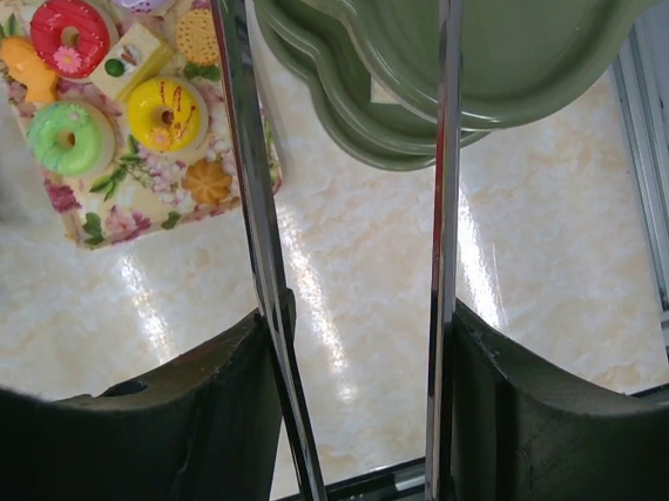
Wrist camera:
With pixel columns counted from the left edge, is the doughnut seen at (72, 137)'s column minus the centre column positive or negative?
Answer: Negative
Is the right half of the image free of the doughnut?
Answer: Yes
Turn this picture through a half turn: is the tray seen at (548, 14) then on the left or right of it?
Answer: Left
